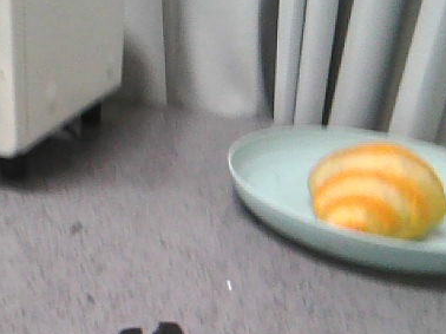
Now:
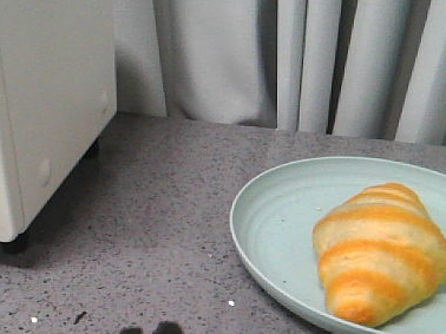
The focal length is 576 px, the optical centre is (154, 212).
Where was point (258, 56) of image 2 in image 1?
[259, 49]
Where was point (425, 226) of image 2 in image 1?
[417, 162]
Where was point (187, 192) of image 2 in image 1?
[185, 156]
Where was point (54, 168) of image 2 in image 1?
[60, 103]
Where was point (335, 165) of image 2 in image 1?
[331, 136]
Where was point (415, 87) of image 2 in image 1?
[407, 85]
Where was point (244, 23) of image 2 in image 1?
[247, 16]
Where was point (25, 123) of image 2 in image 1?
[38, 39]
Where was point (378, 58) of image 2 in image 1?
[372, 55]
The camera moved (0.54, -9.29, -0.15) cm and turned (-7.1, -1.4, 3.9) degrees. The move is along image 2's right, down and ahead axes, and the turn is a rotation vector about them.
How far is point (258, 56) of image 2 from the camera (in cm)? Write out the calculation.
Match in image 1: (259, 49)
Lens distortion: small
Without the rotation = (259, 49) rotated by (7.1, 1.4, -3.9) degrees = (264, -40)
Shift in y = -40 − 56 = -96 px
Pixels from centre = -40 − 212 = -252 px
Depth = (focal length × move down − pixels from centre × move ahead) ÷ shift = (576 × (-9.29) − (-252) × (-0.15)) ÷ (-96) = (-5351.04 − 37.8) ÷ (-96) = -5388.84 ÷ (-96) = 56.1 cm
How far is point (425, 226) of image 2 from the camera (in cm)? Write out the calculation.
Match in image 1: (417, 162)
Lens distortion: small
Without the rotation = (417, 162) rotated by (7.1, 1.4, -3.9) degrees = (433, 69)
Shift in y = 69 − 226 = -157 px
Pixels from centre = 69 − 212 = -143 px
Depth = (focal length × move down − pixels from centre × move ahead) ÷ shift = (576 × (-9.29) − (-143) × (-0.15)) ÷ (-157) = (-5351.04 − 21.45) ÷ (-157) = -5372.49 ÷ (-157) = 34.2 cm
